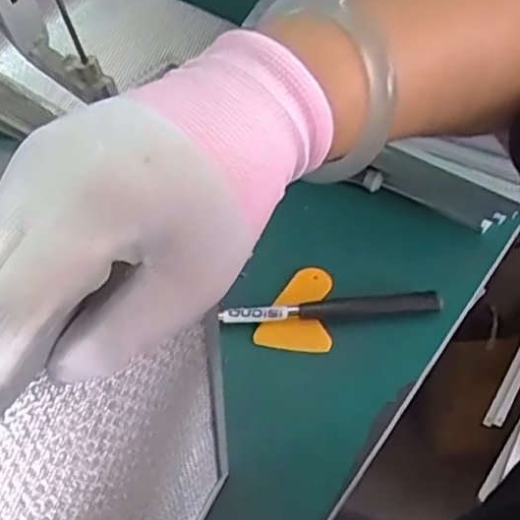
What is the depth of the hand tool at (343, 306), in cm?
64.8
